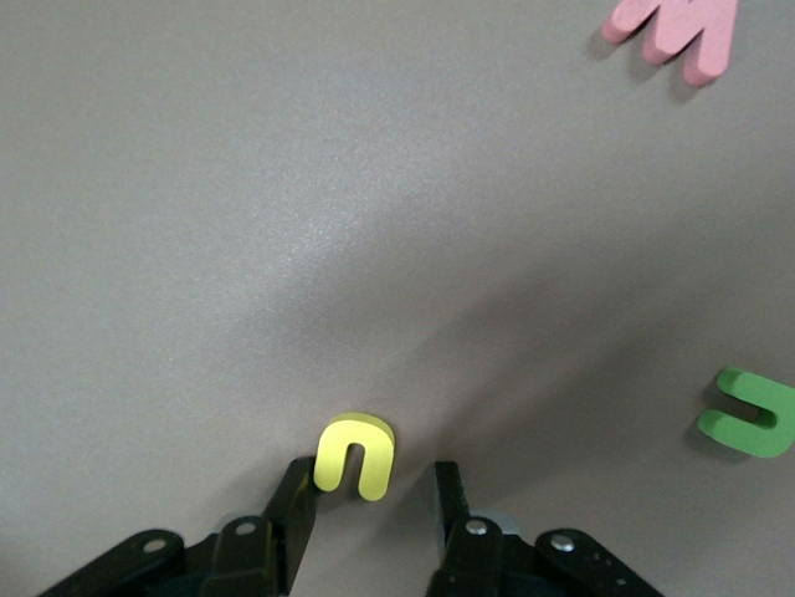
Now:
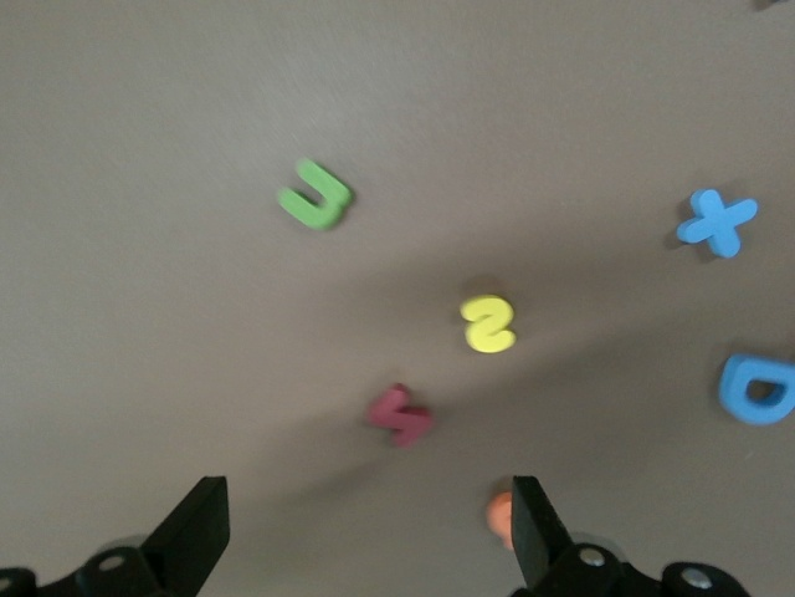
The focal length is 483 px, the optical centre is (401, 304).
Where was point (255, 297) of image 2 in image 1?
[682, 563]
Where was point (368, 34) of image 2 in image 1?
[768, 188]
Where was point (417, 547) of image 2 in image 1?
out of view
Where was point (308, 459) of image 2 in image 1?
out of view
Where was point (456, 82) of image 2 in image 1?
out of view
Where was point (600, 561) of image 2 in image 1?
on the gripper
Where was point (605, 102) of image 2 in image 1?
out of view
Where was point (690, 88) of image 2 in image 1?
out of view
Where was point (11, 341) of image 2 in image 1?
out of view
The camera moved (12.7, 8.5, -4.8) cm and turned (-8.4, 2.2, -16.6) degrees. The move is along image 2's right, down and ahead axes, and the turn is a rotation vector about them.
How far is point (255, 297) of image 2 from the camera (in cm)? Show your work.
In image 1: (682, 563)
Lens distortion: small
Without the rotation = (682, 563) rotated by (8.4, -2.2, 16.6) degrees = (571, 534)
Parallax in x = 571 - 255 = 316 px
Pixels from centre = 571 - 401 = 170 px
Depth = (focal length · move right - pixels from centre · move ahead) / parallax = (483 · 12.7 - 170 · (-4.8)) / 316 = (6134.1 - (-816)) / 316 = 6950.1 / 316 = 22.0 cm
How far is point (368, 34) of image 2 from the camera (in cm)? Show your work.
In image 1: (768, 188)
Lens distortion: small
Without the rotation = (768, 188) rotated by (8.4, -2.2, 16.6) degrees = (778, 225)
Parallax in x = 778 - 368 = 410 px
Pixels from centre = 778 - 401 = 377 px
Depth = (focal length · move right - pixels from centre · move ahead) / parallax = (483 · 12.7 - 377 · (-4.8)) / 410 = (6134.1 - (-1809.6)) / 410 = 7943.7 / 410 = 19.4 cm
